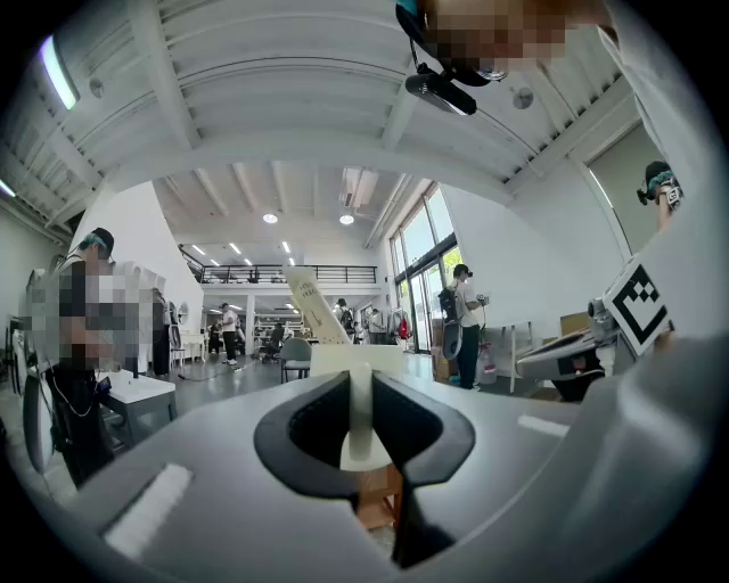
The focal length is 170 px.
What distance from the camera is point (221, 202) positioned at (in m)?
5.66

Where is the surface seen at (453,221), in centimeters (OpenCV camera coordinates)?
(194.0, -140.0, 316.8)

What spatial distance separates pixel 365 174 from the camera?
4618mm

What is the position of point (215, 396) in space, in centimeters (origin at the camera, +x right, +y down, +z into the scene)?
(-187.5, 140.8, 162.3)

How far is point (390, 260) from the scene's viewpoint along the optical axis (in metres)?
6.86

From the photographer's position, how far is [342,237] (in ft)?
25.85

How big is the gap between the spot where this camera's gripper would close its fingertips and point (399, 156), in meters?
1.87

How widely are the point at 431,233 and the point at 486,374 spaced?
3.71 m

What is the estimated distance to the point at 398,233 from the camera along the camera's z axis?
254.14 inches

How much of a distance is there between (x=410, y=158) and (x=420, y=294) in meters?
4.09

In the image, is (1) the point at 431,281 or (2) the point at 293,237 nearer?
(1) the point at 431,281

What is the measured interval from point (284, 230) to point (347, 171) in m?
4.21

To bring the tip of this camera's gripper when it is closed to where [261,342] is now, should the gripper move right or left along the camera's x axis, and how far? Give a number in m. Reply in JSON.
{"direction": "left", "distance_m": 3.883}

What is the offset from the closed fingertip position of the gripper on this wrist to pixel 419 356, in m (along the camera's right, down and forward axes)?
(1.670, 1.864, 4.398)

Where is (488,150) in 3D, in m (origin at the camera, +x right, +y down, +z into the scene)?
(1.514, -1.638, 1.420)

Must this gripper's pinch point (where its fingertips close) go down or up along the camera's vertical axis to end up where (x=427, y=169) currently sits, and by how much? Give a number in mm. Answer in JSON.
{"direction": "up", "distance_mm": 1306}

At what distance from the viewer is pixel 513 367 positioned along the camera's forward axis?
149.4 cm

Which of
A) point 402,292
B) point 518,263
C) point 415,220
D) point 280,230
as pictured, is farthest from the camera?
point 280,230

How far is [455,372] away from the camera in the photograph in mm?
2297

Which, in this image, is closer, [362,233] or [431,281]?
[431,281]

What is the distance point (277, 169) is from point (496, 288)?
7.03 meters

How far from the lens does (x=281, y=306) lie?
745.1 centimetres

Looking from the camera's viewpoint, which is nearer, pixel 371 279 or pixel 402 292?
pixel 402 292

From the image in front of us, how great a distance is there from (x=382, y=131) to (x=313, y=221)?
6.87 m

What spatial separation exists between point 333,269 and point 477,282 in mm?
5914

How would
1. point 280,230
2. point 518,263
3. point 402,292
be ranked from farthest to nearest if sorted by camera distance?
point 280,230 → point 402,292 → point 518,263

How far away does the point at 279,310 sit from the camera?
7542 mm
